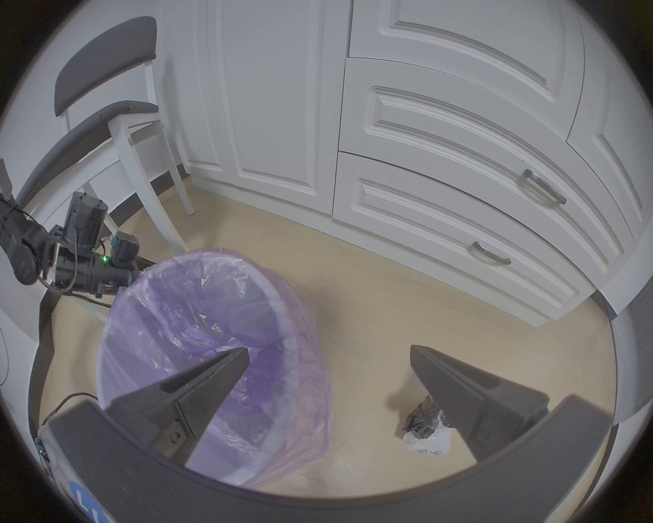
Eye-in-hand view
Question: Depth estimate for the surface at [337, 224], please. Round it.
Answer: around 51cm

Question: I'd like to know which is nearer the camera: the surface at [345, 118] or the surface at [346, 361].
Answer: the surface at [345, 118]

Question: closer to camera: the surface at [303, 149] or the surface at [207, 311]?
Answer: the surface at [207, 311]

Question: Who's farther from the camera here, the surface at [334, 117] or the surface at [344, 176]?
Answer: the surface at [344, 176]

